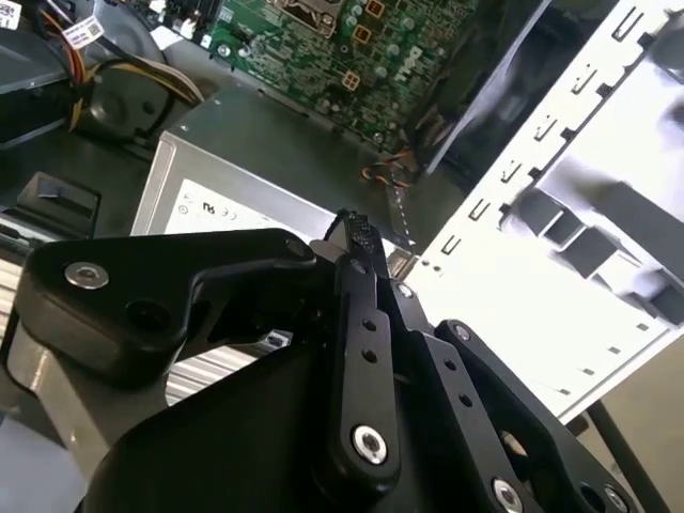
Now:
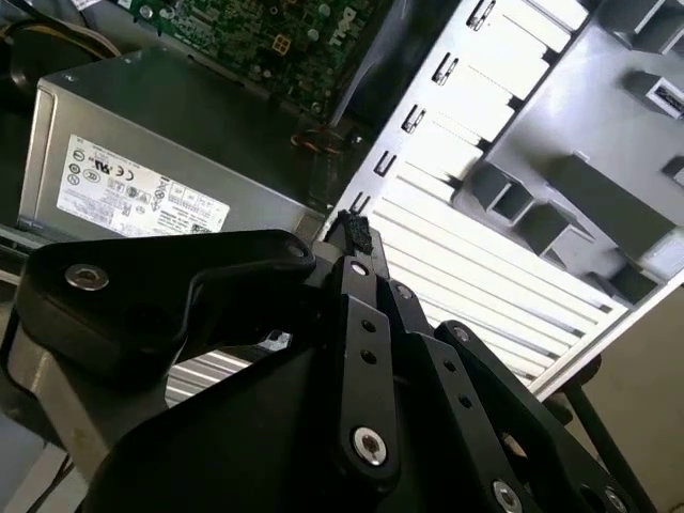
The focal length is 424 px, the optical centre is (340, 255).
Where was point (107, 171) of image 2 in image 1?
[213, 212]
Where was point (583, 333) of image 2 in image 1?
[619, 351]
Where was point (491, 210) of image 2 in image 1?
[542, 236]
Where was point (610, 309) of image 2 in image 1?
[648, 327]
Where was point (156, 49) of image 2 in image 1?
[231, 85]
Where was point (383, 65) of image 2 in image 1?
[479, 120]
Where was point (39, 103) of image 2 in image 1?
[158, 151]
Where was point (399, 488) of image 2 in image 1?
on the gripper
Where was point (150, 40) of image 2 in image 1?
[222, 75]
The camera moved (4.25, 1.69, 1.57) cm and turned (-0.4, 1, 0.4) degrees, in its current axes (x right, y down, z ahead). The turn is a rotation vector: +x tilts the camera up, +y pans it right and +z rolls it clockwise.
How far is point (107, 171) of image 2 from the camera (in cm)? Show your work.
In image 1: (213, 212)
Lens distortion: small
Without the rotation = (213, 212) rotated by (0.4, -1, -0.4) degrees = (204, 210)
Parallax in x = 204 − 107 = 97 px
Pixels from centre = 204 − 340 = -136 px
Depth = (focal length × move right − pixels from centre × move ahead) / parallax = (424 × 4.25 − (-136) × 1.57) / 97 = (1802 − (-213.52)) / 97 = 2015.52 / 97 = 20.8 cm
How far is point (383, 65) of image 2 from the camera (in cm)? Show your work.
In image 1: (479, 120)
Lens distortion: small
Without the rotation = (479, 120) rotated by (0.4, -1, -0.4) degrees = (470, 117)
Parallax in x = 470 − 383 = 87 px
Pixels from centre = 470 − 340 = 130 px
Depth = (focal length × move right − pixels from centre × move ahead) / parallax = (424 × 4.25 − 130 × 1.57) / 87 = (1802 − 204.1) / 87 = 1597.9 / 87 = 18.4 cm
